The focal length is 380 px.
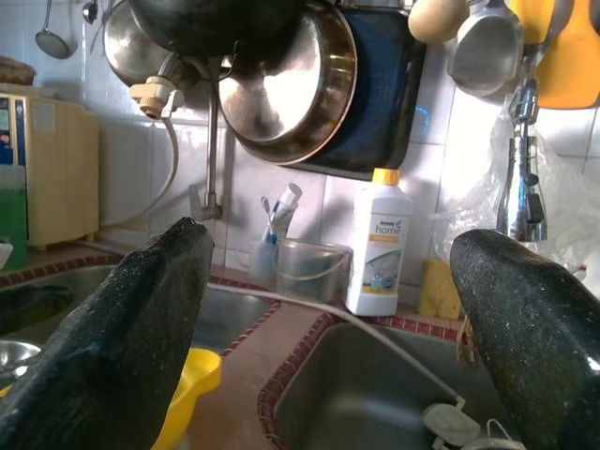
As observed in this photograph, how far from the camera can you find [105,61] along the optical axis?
2.623 ft

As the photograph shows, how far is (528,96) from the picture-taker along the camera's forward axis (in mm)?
401

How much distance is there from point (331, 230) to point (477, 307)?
0.595 meters

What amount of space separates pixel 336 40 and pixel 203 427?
0.521 m

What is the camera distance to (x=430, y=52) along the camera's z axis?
596mm

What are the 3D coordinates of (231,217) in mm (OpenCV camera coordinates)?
(-141, 1, 743)

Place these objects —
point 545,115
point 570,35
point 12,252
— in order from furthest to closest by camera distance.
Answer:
1. point 12,252
2. point 545,115
3. point 570,35

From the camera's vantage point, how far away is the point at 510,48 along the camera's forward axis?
1.626ft

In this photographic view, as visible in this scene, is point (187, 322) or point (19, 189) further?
point (19, 189)

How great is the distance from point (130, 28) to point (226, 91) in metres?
0.181

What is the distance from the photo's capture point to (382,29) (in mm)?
565

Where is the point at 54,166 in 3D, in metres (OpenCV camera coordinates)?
(-0.462, -0.093, 0.697)

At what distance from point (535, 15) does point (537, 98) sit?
17.8 centimetres

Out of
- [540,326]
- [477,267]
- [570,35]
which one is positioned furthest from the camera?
[570,35]

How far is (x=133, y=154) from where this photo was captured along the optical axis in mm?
801

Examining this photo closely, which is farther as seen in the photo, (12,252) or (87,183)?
(87,183)

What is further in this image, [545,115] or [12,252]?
[12,252]

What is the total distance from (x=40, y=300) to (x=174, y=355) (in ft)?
2.300

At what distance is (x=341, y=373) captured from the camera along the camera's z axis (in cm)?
57.8

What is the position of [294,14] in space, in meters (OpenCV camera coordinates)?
(-0.012, -0.305, 0.570)

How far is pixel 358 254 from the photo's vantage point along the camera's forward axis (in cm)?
57.5

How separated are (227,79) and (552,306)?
66.2 centimetres

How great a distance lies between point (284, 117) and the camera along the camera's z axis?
596mm
